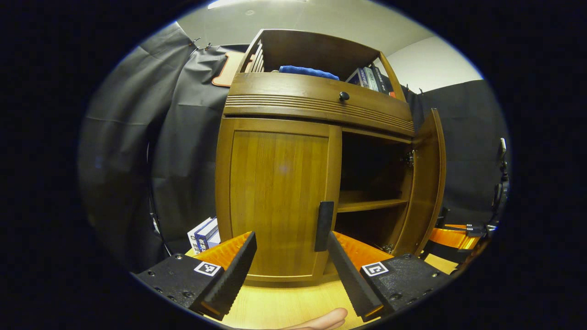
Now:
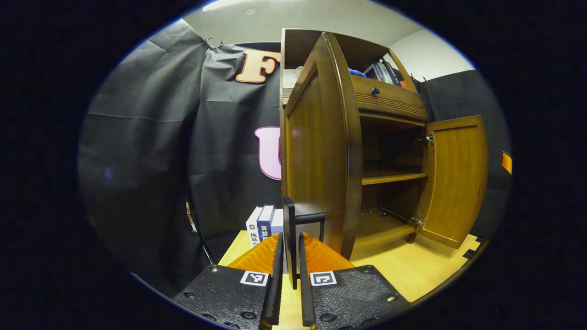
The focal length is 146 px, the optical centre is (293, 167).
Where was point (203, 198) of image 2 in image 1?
[165, 199]
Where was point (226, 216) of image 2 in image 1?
[186, 219]
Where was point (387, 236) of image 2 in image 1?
hidden
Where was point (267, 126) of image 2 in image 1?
hidden
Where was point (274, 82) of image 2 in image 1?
hidden
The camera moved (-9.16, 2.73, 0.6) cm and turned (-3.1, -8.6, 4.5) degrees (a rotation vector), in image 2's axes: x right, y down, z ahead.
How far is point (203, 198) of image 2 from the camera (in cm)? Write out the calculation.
In image 1: (165, 199)
Lens distortion: too large to triangulate
Estimated depth ≈ 50.7 cm
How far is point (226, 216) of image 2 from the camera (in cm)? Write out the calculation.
In image 1: (186, 219)
Lens distortion: too large to triangulate
Estimated depth ≈ 59.9 cm
